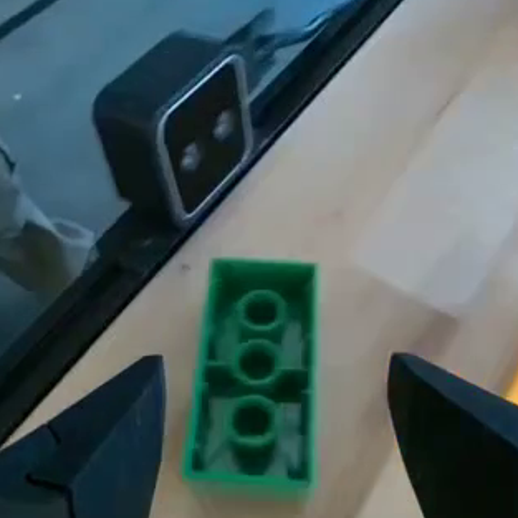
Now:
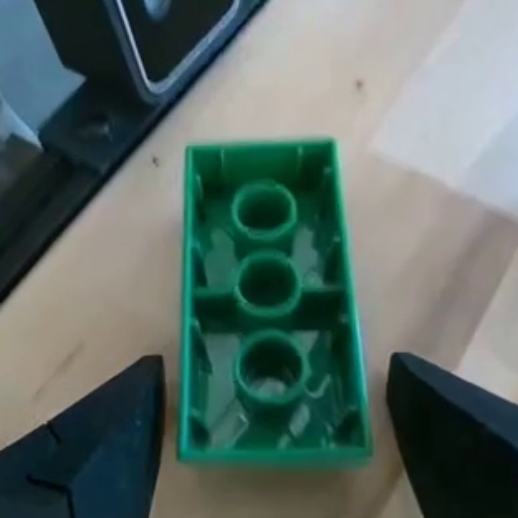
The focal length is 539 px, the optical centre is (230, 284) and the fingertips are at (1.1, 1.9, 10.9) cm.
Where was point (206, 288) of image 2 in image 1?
[214, 361]
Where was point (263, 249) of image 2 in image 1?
[258, 337]
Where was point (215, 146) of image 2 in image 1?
[232, 260]
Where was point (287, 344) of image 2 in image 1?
[266, 405]
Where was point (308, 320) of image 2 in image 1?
[284, 395]
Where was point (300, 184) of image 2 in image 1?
[289, 294]
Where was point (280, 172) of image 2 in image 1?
[275, 284]
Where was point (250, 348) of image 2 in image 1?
[240, 405]
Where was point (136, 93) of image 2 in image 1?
[172, 220]
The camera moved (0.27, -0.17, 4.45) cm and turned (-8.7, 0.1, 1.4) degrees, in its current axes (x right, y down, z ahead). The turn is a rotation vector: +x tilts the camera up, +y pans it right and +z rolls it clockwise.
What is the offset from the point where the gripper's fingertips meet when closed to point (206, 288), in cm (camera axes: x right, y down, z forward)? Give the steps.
Same point in image 1: (214, 361)
Lens distortion: small
Corrected for the turn = (214, 361) rotated by (8.7, -0.1, -1.4) degrees = (214, 279)
Parallax in y = 279 − 288 = -9 px, too small to triangulate
Estimated depth ≈ 10.1 cm
Right of the camera = (x − centre x) × depth ÷ focal length = (206 − 230) × 10.1 ÷ 539 = -0.4 cm
Down from the camera = (y − centre y) × depth ÷ focal length = (288 − 284) × 10.1 ÷ 539 = 0.1 cm
From the fingertips = (right, down, depth) − fingertips = (-0.4, 0.1, 10.1) − (1.1, 1.9, 10.9) = (-1.5, -1.8, -0.8) cm
Between the fingers? no
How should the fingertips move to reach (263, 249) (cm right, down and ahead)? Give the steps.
Same point in image 1: (258, 337)
Lens distortion: small
Corrected for the turn = (258, 337) rotated by (8.7, -0.1, -1.4) degrees = (257, 254)
Parallax in x = 257 − 263 = -6 px, too small to triangulate
Estimated depth ≈ 10.6 cm
Right of the camera = (x − centre x) × depth ÷ focal length = (263 − 230) × 10.6 ÷ 539 = 0.6 cm
Down from the camera = (y − centre y) × depth ÷ focal length = (249 − 284) × 10.6 ÷ 539 = -0.7 cm
From the fingertips = (right, down, depth) − fingertips = (0.6, -0.7, 10.6) − (1.1, 1.9, 10.9) = (-0.5, -2.6, -0.3) cm
Between the fingers? no
